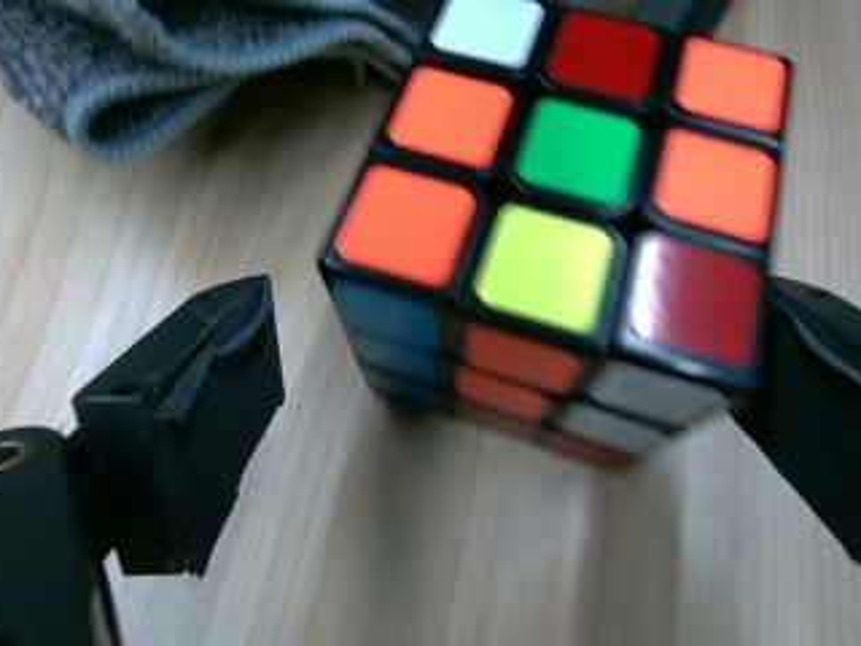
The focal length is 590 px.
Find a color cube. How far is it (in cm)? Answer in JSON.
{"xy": [542, 262], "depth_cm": 7.2}
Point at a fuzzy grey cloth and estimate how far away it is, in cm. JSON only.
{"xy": [119, 68], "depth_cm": 9.8}
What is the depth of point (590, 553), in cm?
11.3
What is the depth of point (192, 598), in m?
0.109
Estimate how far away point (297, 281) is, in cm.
13.5
